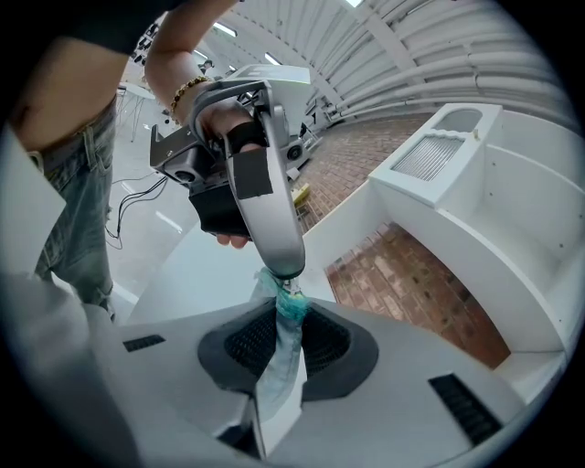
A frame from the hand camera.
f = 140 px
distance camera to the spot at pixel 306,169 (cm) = 225.4
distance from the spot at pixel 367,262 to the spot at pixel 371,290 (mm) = 138
